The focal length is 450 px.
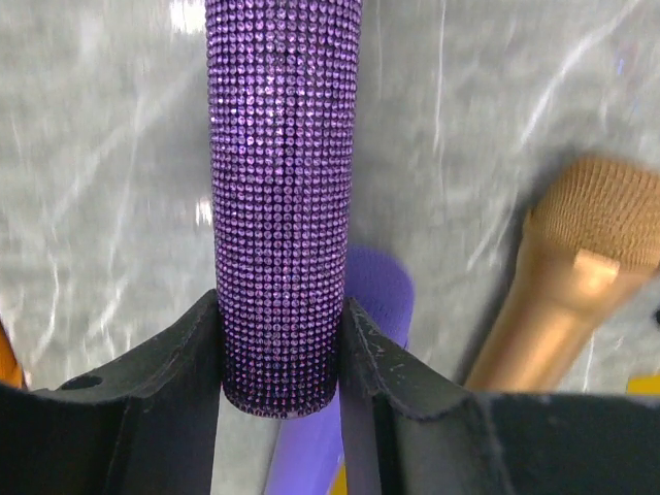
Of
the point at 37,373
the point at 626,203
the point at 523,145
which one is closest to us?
the point at 626,203

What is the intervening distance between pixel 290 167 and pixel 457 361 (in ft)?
0.550

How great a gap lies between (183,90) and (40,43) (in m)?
0.050

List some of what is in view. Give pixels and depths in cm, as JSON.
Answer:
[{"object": "gold microphone", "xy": [581, 258], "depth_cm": 16.2}, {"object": "purple rhinestone microphone", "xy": [282, 175], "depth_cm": 10.3}, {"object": "plain purple microphone", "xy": [382, 294], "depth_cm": 16.9}, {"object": "worktop", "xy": [75, 155], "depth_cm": 16.5}]

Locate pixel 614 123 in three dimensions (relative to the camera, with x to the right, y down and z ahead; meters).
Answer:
(0.114, -0.050, 0.185)

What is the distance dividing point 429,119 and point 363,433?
5.22 inches

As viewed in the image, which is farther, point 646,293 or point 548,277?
point 646,293

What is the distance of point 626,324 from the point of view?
23.3 cm

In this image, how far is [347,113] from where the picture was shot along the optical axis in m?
0.107

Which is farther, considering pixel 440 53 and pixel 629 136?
pixel 629 136

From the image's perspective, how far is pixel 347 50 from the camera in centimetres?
10.2

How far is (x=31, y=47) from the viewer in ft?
0.486

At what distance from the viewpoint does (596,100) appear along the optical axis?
180mm

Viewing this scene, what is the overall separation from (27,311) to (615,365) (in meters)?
0.296

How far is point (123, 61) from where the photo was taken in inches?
6.04

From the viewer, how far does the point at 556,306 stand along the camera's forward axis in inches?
6.92

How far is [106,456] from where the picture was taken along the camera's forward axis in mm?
53

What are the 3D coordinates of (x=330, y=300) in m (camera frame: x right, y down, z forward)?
(0.000, 0.014, 0.120)
